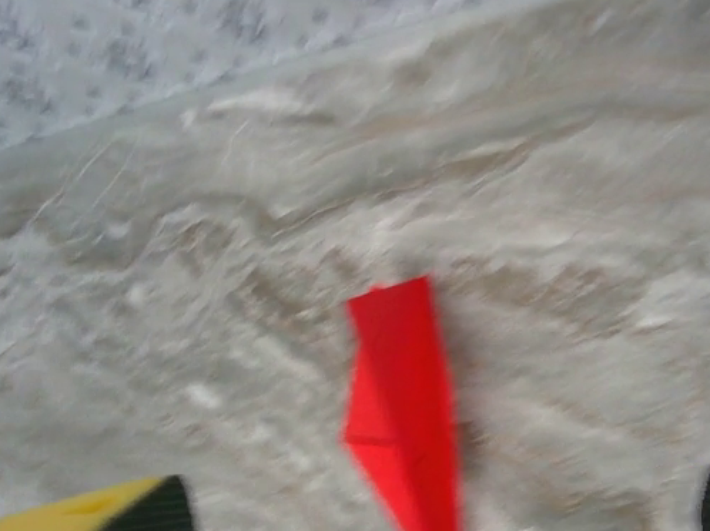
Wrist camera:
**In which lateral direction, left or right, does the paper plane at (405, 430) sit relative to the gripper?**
From what I can see, left.

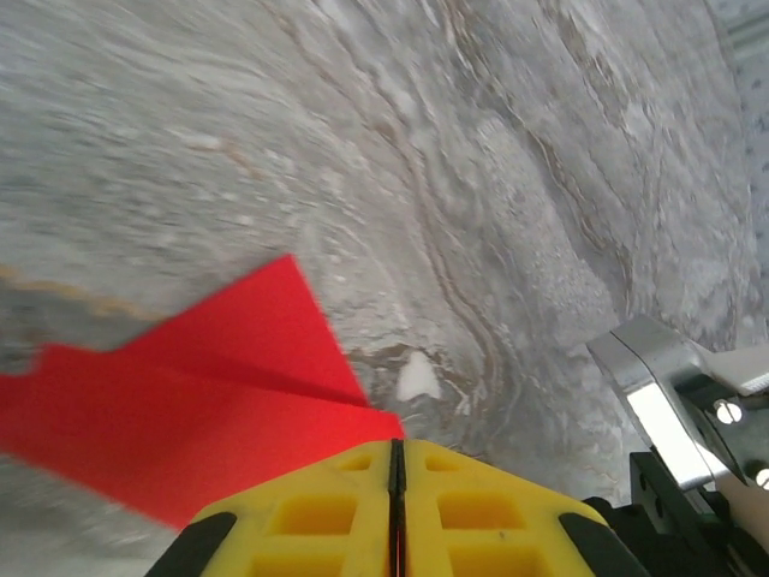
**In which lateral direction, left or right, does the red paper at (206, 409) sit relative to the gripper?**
From what I can see, left.

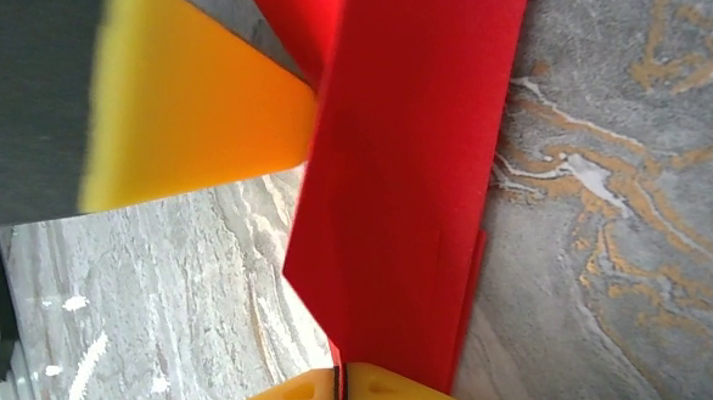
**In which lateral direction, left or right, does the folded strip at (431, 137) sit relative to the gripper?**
From what I can see, right.

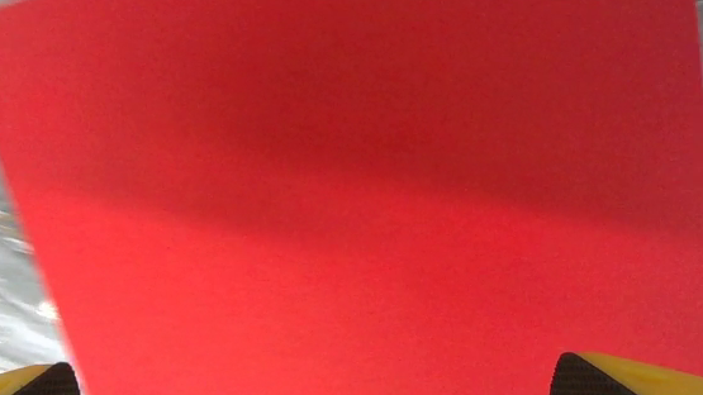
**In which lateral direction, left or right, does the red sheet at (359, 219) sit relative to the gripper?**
From what I can see, right.

